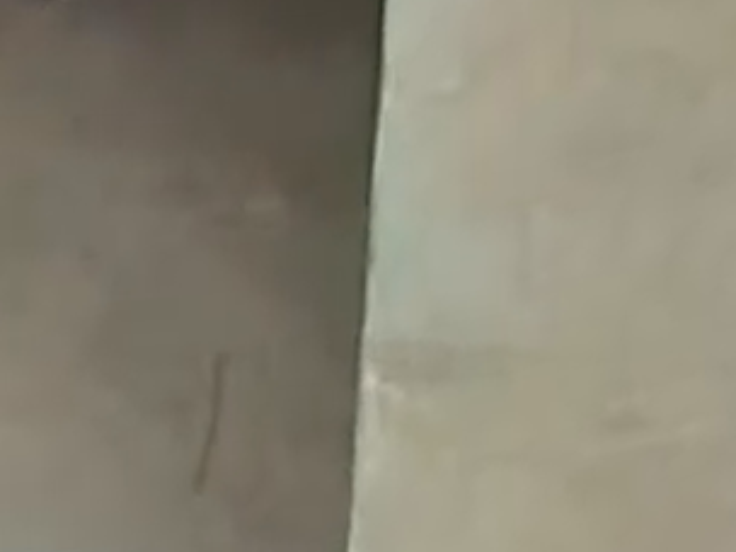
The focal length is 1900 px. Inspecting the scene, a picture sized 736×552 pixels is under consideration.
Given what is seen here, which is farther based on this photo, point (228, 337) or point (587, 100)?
point (228, 337)

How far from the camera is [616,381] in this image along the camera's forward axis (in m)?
0.44

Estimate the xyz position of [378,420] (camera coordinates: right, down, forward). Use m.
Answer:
(0.003, 0.033, 0.433)

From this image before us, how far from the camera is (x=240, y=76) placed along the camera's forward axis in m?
1.06

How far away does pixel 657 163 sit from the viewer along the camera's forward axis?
1.507 feet

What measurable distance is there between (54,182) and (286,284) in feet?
0.50

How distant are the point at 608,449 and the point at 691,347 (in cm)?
3.2

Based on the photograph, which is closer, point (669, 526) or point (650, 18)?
point (669, 526)

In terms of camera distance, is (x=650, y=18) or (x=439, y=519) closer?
(x=439, y=519)

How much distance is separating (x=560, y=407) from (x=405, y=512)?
45 millimetres

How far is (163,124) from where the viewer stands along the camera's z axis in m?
1.06

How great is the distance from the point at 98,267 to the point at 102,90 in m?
0.11

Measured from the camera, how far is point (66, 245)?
41.49 inches

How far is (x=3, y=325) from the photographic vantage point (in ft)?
3.43

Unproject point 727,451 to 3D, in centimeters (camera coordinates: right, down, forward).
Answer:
(8.3, 4.0, 43.6)

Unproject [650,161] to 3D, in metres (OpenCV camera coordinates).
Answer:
(0.068, -0.028, 0.459)

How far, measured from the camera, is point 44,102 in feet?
3.62

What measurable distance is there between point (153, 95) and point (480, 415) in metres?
0.67

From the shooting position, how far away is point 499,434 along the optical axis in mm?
434

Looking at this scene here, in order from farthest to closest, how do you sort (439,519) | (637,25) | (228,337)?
(228,337) > (637,25) > (439,519)

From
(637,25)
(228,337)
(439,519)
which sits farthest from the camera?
(228,337)

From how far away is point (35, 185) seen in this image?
1.07 m

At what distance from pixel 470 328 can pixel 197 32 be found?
2.210 feet
